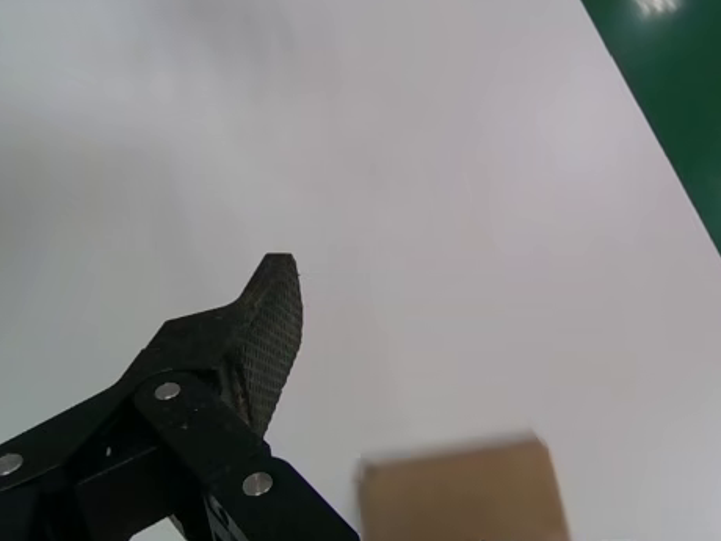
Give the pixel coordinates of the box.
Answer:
(461,499)

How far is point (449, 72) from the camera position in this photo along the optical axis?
555 millimetres

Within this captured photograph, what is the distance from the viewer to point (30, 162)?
0.48 m

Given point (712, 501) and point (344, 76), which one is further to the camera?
point (344, 76)

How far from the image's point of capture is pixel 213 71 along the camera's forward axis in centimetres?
53.6

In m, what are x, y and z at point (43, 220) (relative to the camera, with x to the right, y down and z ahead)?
(-0.193, -0.032, 0.460)

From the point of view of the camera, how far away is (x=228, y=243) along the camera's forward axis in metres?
0.46

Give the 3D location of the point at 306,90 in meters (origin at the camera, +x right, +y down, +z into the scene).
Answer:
(-0.040, -0.139, 0.533)

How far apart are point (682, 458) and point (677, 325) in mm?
94

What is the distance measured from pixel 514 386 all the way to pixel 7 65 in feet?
1.38

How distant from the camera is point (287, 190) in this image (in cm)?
48.3

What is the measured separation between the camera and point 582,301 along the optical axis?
1.512ft

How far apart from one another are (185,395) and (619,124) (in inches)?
20.27

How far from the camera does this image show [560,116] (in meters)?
0.54

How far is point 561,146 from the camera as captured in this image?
20.58 inches

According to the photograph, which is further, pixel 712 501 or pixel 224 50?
pixel 224 50

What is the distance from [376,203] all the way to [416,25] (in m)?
0.19
